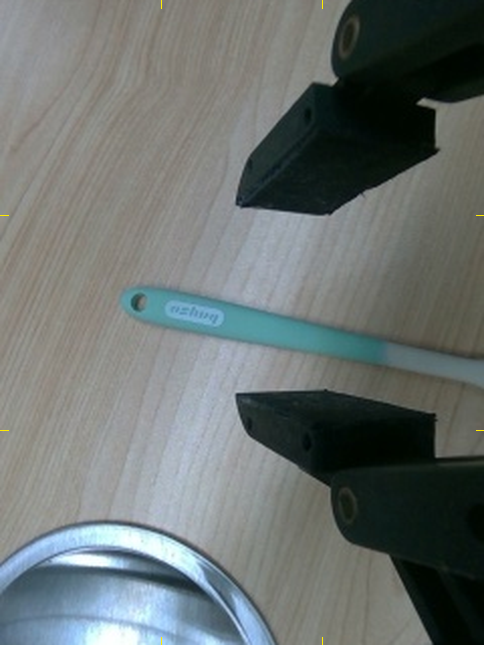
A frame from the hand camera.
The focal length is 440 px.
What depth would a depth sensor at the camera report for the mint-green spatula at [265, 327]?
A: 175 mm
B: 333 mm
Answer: A
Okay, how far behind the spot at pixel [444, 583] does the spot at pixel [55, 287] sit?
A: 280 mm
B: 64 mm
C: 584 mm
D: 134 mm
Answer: D
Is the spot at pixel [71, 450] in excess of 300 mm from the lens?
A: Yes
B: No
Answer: B
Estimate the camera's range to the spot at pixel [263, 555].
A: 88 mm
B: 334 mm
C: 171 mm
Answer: C
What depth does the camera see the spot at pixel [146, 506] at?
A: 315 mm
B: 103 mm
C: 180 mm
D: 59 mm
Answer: C
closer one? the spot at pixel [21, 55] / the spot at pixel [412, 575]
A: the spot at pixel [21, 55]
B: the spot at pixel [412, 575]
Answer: B
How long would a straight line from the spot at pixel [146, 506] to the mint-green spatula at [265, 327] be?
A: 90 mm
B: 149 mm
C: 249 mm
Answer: A
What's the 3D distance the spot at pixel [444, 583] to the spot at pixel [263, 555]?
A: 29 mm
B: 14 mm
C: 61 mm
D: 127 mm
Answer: D
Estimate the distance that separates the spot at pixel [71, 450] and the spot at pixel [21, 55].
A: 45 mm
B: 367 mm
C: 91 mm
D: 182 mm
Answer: D
